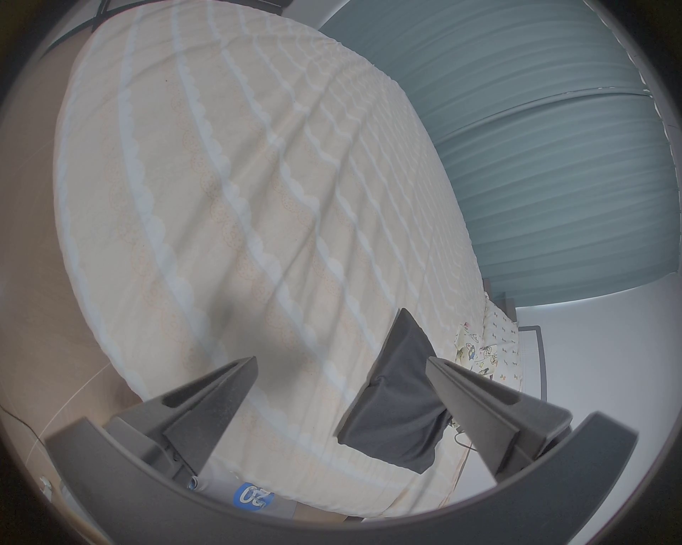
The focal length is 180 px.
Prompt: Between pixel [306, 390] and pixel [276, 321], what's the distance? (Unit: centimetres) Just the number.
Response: 7.8

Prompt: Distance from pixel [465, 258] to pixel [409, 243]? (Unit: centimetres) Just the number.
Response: 65.7

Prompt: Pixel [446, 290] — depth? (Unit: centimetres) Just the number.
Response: 50.2

